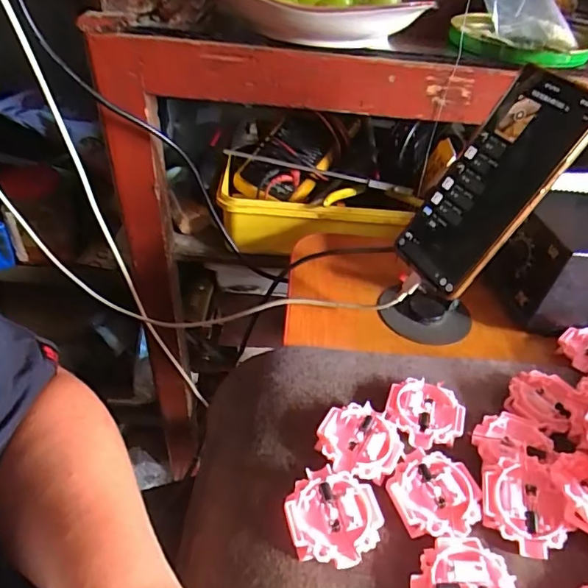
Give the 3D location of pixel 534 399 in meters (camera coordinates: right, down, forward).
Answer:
(0.175, 0.077, 0.350)

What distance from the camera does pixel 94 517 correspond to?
0.248m

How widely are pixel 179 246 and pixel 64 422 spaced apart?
0.323m

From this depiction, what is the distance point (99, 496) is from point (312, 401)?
0.149 meters

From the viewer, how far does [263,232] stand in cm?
56.3

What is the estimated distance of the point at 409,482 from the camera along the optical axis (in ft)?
0.968

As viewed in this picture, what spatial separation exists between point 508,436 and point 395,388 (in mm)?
80

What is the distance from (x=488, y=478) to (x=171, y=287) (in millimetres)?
417

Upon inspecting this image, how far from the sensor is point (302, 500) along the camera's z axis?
28.0cm

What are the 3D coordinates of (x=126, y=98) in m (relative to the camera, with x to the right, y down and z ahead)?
(-0.153, -0.179, 0.449)

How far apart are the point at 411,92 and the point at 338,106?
0.068 m

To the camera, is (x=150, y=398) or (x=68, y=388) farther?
(x=150, y=398)

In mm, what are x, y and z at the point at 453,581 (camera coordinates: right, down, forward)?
(84, 151, 251)

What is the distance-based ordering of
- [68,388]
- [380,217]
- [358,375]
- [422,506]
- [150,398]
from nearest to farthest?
[422,506], [68,388], [358,375], [380,217], [150,398]

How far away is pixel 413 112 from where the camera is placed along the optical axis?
44.8 centimetres

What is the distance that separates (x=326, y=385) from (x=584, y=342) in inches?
9.11

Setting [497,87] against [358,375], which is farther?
[497,87]

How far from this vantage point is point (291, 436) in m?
0.323

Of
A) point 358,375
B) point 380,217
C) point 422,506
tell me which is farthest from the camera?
point 380,217

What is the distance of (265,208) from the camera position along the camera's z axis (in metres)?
0.537

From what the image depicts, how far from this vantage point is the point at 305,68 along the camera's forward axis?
415 millimetres

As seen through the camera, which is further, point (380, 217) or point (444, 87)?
point (380, 217)

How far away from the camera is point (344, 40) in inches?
15.98
